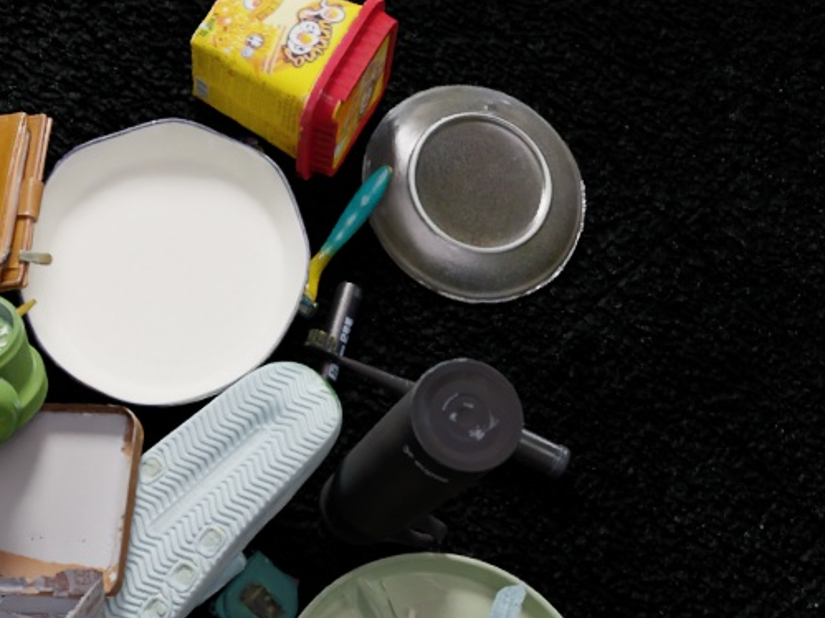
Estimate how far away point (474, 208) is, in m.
1.143
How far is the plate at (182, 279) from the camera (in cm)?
107.0
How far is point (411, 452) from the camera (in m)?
0.946
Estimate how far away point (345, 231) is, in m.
1.110
